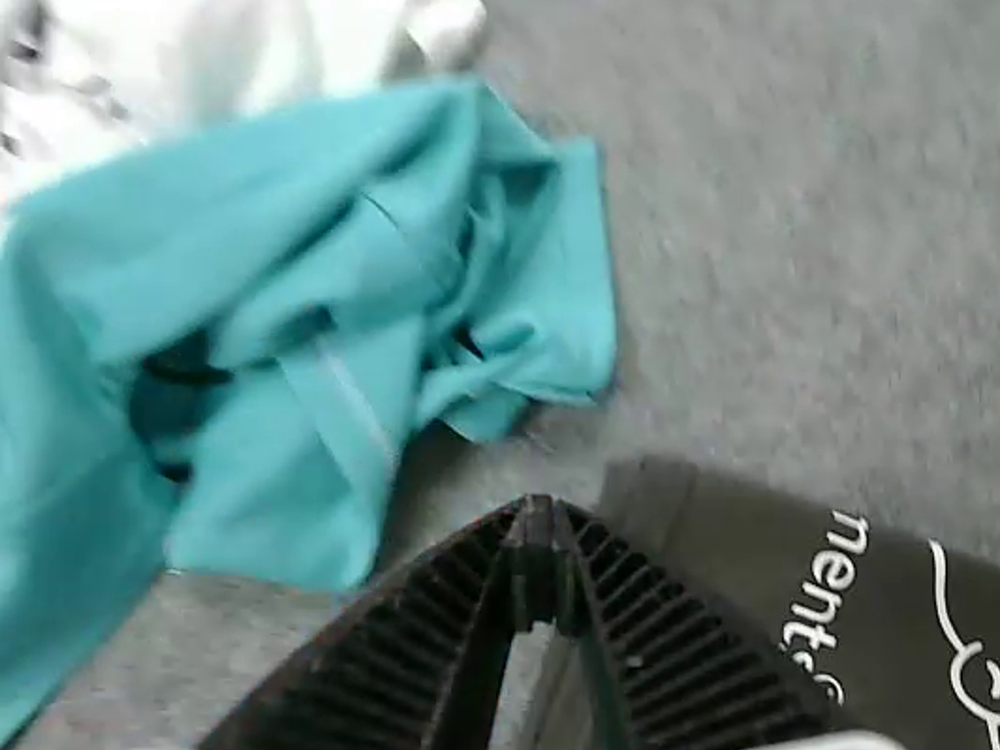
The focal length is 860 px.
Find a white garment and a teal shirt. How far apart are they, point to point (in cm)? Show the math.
White garment: pixel (136, 44), depth ≈ 27.6 cm
Teal shirt: pixel (245, 305), depth ≈ 25.5 cm
Difference across the image ≈ 9.5 cm
Depth difference = 27.6 − 25.5 = 2.1 cm
Distance = √(difference across the image² + depth difference²) = √(9.5² + 2.1²) = 9.7 cm
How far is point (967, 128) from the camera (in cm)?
32.2
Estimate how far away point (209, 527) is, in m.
0.262
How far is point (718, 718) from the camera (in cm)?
8.3
